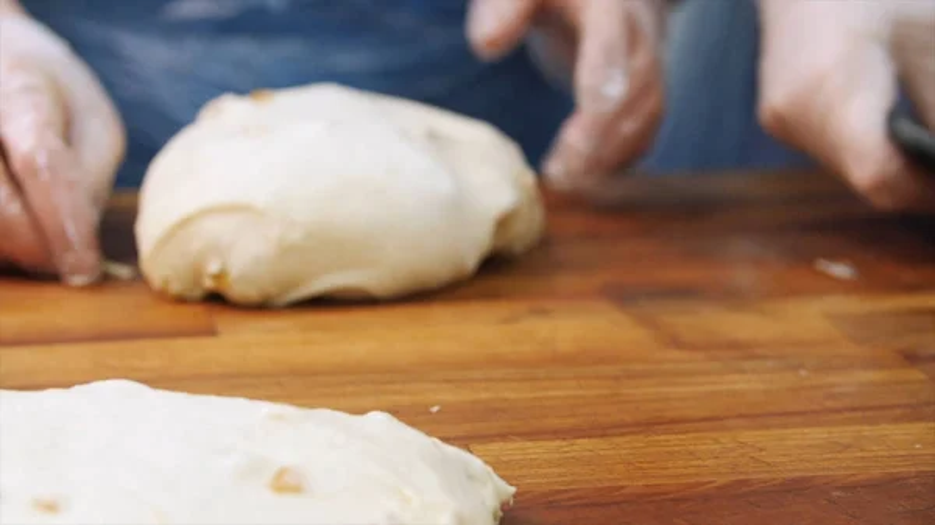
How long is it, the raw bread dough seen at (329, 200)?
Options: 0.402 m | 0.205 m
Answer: 0.205 m
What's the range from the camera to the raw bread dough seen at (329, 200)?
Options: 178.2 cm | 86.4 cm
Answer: 86.4 cm
